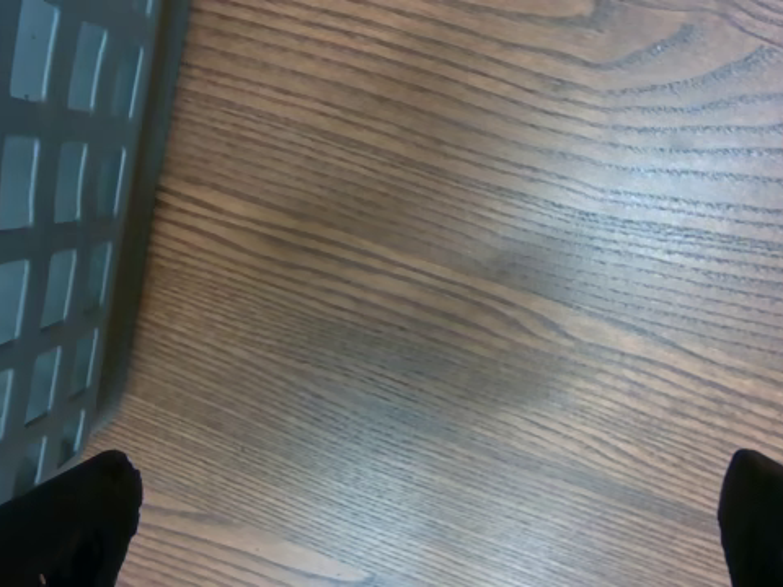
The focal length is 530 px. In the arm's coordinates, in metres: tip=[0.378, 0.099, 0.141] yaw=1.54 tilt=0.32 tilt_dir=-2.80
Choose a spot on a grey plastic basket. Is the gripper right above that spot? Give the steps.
Grey plastic basket: pixel (7, 245)
Spot straight below the gripper: (457, 320)
Gap right in the image ≈ -0.122 m
Gap up in the image ≈ 0.039 m
Image right, in the arm's axes = (cos(yaw), sin(yaw)) = (cos(1.54), sin(1.54)) = (0.031, 1.000)
Image up, in the arm's axes = (-sin(yaw), cos(yaw)) = (-1.000, 0.031)
Move = gap right · image right + gap up · image up = -0.122 · (0.031, 1.000) + 0.039 · (-1.000, 0.031) = (-0.043, -0.121) m
Target = tip + move = (0.378, 0.099) + (-0.043, -0.121) = (0.335, -0.022) m
Distance to move = √((-0.043)² + (-0.121)²) = 0.128 m
Lined up (within 0.02 m)? 0.128 ≥ 0.02, so no
